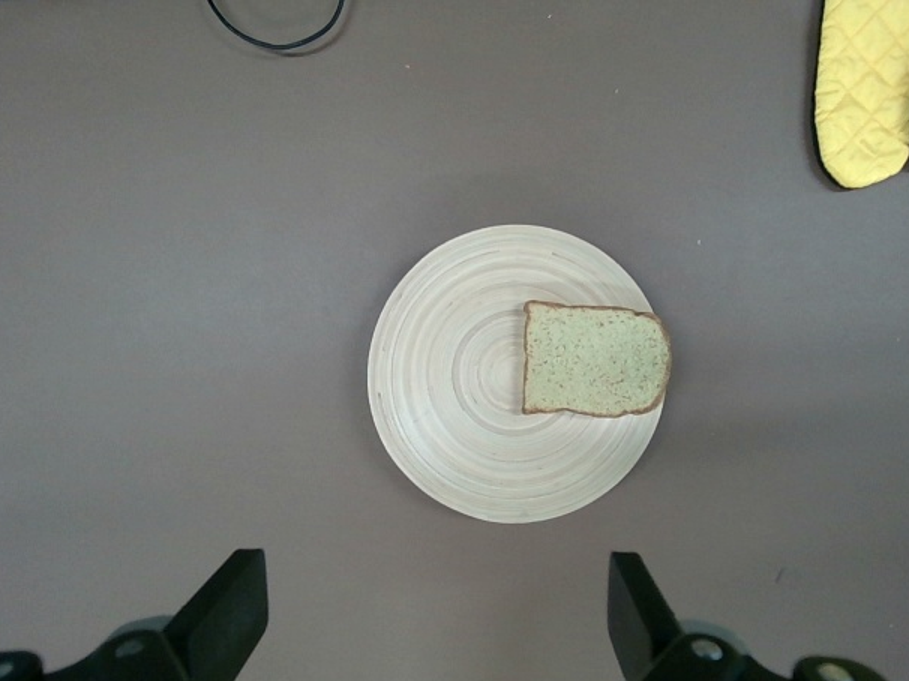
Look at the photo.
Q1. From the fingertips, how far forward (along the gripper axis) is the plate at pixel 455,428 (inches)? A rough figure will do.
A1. Approximately 18 inches.

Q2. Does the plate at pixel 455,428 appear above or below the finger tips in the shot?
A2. In the shot, the plate at pixel 455,428 is above the finger tips.

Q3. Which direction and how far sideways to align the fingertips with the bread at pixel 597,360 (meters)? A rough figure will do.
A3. For the bread at pixel 597,360: 0.13 meters right.

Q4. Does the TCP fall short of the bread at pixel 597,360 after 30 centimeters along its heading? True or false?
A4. true

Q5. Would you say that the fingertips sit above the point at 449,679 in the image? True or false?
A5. True.

